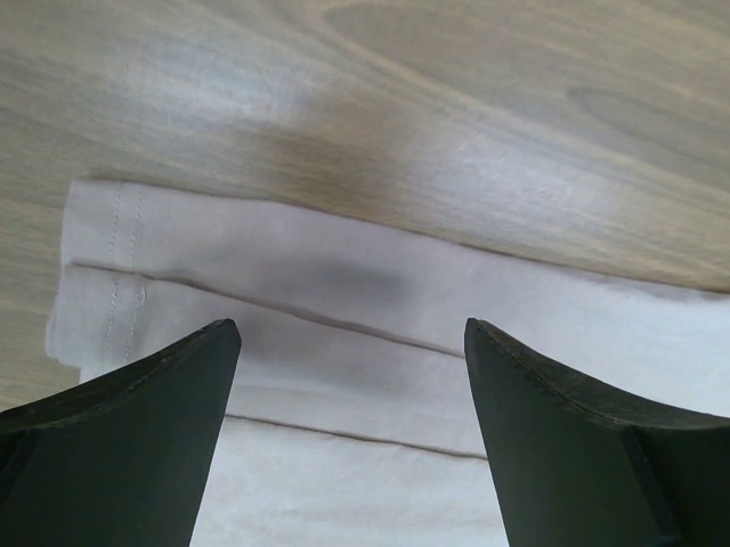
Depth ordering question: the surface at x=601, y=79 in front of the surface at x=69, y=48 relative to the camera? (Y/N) N
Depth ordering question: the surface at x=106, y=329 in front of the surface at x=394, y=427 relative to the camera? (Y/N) Y
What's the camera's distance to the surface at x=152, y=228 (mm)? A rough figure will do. From the lens, the surface at x=152, y=228 is about 165 millimetres away.
